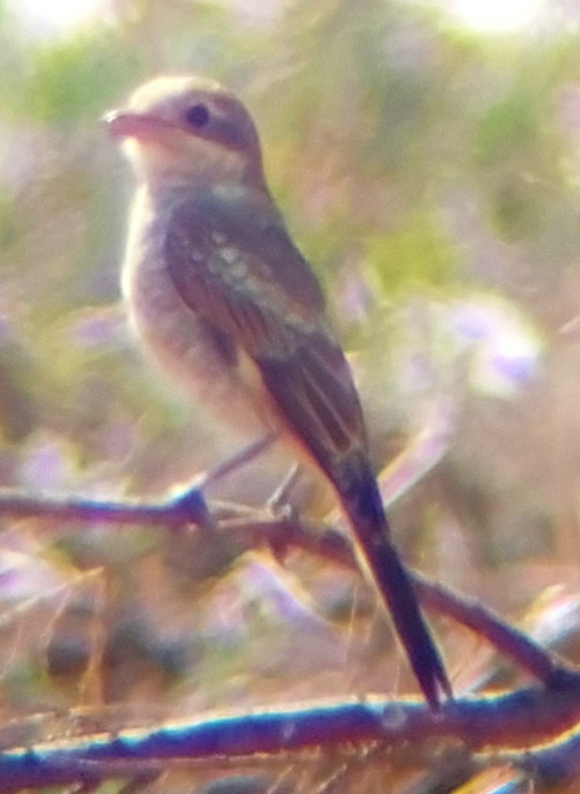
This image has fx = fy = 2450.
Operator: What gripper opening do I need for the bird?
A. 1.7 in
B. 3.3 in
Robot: A
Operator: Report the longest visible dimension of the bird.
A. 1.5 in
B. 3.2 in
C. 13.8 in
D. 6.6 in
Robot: D
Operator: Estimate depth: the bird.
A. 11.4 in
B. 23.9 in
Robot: B
